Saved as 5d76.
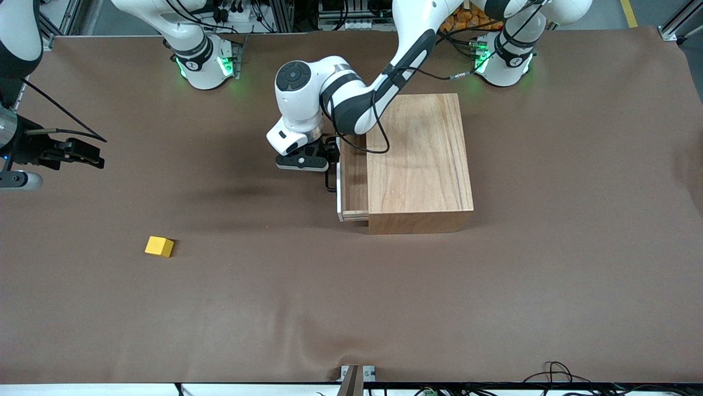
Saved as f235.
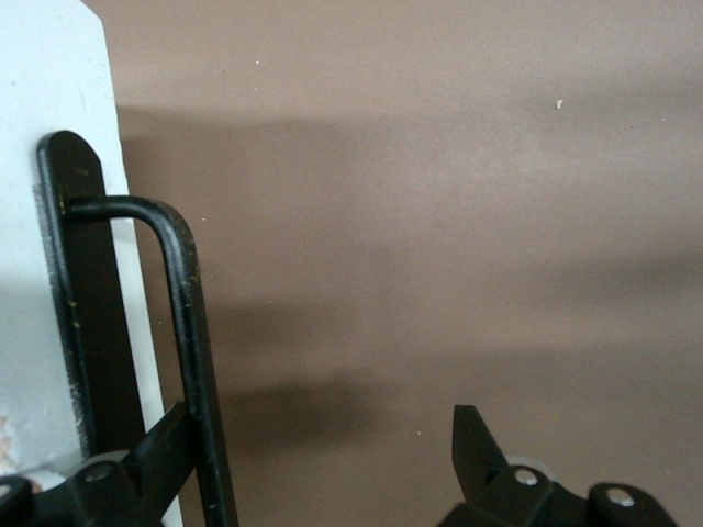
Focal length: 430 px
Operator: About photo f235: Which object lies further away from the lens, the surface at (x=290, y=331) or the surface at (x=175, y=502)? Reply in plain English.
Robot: As for the surface at (x=290, y=331) and the surface at (x=175, y=502), the farther away is the surface at (x=290, y=331).
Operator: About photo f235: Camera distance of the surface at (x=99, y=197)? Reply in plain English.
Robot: The estimated depth of the surface at (x=99, y=197) from the camera is 15.2 centimetres.
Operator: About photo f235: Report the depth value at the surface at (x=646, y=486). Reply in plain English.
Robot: The image puts the surface at (x=646, y=486) at a depth of 29.4 centimetres.
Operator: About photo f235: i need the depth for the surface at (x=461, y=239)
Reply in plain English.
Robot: The distance between the lens and the surface at (x=461, y=239) is 28.2 centimetres.
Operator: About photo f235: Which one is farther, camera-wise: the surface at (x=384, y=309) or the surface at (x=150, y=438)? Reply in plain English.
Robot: Seen from the camera, of the surface at (x=384, y=309) and the surface at (x=150, y=438) the further one is the surface at (x=384, y=309).
